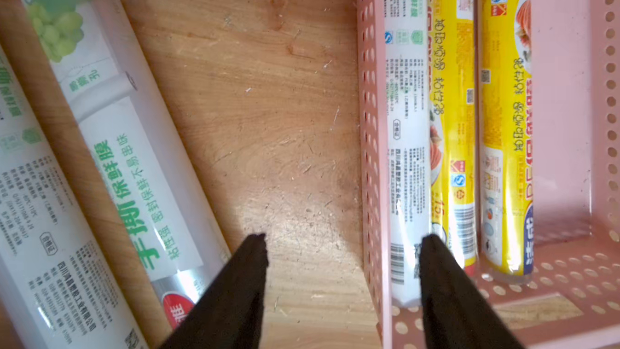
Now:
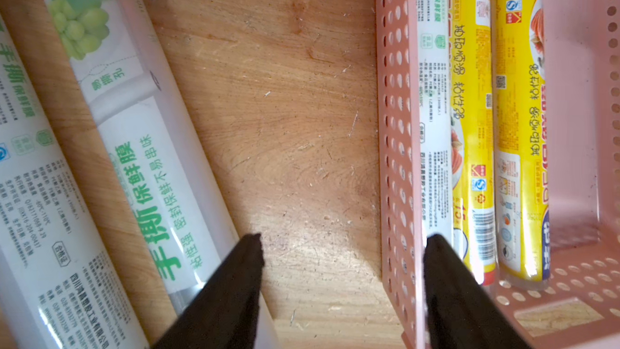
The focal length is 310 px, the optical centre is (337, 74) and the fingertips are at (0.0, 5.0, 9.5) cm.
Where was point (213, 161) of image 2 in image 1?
[195, 156]
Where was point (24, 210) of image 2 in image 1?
[12, 203]
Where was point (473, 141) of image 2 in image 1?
[453, 136]
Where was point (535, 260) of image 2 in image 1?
[517, 255]
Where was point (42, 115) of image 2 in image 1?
[30, 113]
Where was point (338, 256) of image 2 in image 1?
[321, 247]
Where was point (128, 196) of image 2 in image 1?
[109, 190]
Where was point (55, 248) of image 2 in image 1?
[42, 238]
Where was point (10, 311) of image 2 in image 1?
[3, 294]
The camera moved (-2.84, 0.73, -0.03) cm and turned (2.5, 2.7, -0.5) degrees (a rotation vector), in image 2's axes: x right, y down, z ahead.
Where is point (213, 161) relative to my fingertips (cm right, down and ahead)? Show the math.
Same point in image 1: (195, 156)
Lens distortion: small
With the camera's turn undone = (195, 156) rotated by (-2.5, -2.7, 0.5) degrees = (174, 171)
Parallax in x = 174 - 213 = -39 px
Pixels from centre = 174 - 337 = -163 px
Depth = (focal length · move right - pixels from centre · move ahead) / parallax = (310 · (-2.84) - (-163) · (-0.03)) / (-39) = (-880.4 - 4.89) / (-39) = -885.29 / (-39) = 22.7 cm
Right of the camera ≈ -9.1 cm
Down from the camera ≈ 6.0 cm
From the fingertips = (right, down, depth) - fingertips = (-9.1, 6.0, 22.7) - (0.0, 5.0, 9.5) = (-9.1, 1.0, 13.2) cm
Would closing now pinch that exact spot? no
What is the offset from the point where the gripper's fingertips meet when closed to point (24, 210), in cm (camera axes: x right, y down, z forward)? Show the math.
Same point in image 1: (12, 203)
Lens distortion: small
With the camera's turn undone = (12, 203) rotated by (-2.5, -2.7, 0.5) degrees = (-29, 224)
Parallax in x = -29 - 24 = -53 px
Pixels from centre = -29 - 337 = -366 px
Depth = (focal length · move right - pixels from centre · move ahead) / parallax = (310 · (-2.84) - (-366) · (-0.03)) / (-53) = (-880.4 - 10.98) / (-53) = -891.38 / (-53) = 16.8 cm
Right of the camera ≈ -17.1 cm
Down from the camera ≈ 7.0 cm
From the fingertips = (right, down, depth) - fingertips = (-17.1, 7.0, 16.8) - (0.0, 5.0, 9.5) = (-17.1, 2.0, 7.3) cm
Would closing now pinch that exact spot? no
